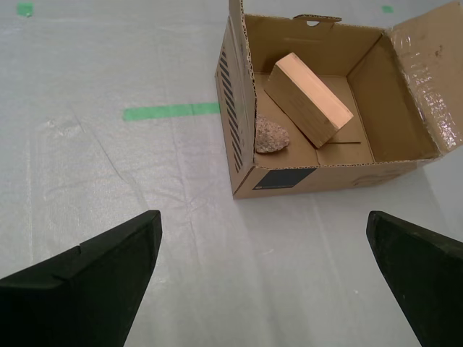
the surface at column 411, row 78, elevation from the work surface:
0.11 m
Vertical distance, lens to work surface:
0.35 m
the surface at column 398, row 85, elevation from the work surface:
0.09 m
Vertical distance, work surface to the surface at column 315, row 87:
0.07 m
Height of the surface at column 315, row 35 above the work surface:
0.08 m
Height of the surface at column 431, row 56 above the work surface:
0.13 m
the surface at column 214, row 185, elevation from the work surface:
0.00 m
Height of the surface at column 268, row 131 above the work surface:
0.03 m
